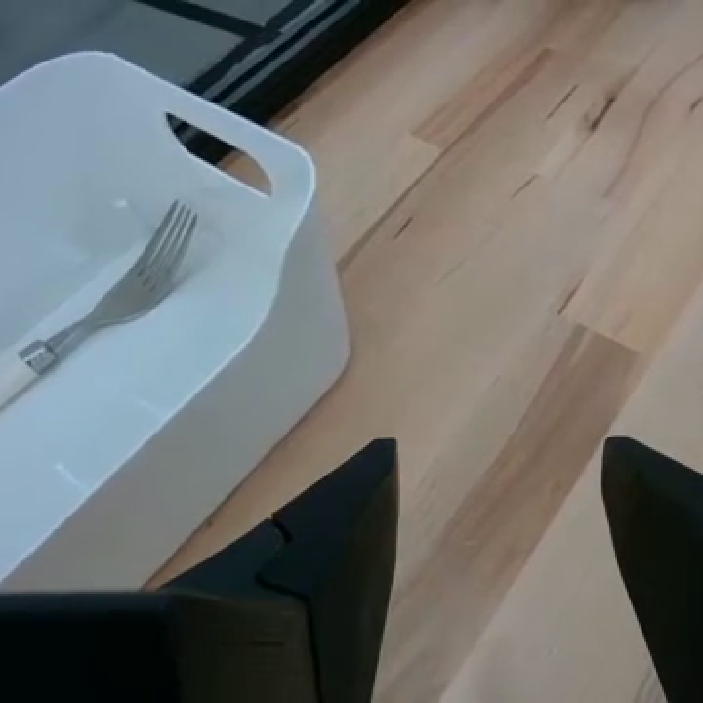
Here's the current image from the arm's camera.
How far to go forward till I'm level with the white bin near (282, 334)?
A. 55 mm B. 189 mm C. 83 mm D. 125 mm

C.

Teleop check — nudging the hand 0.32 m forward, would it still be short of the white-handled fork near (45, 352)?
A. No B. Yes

A.

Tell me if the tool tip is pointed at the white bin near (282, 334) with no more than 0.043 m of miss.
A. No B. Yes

A.

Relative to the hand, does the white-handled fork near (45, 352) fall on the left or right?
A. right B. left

B.

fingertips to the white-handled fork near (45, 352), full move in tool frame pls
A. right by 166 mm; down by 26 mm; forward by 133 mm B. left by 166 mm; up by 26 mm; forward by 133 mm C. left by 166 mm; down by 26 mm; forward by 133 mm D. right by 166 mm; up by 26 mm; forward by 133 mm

C.

